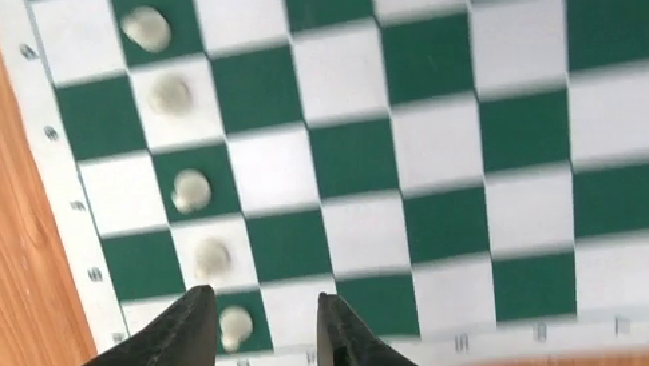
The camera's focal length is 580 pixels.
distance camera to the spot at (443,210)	0.265 m
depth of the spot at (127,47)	0.253 m
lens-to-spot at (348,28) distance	0.247 m
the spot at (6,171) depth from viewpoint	0.271 m
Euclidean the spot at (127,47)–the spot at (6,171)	0.089 m
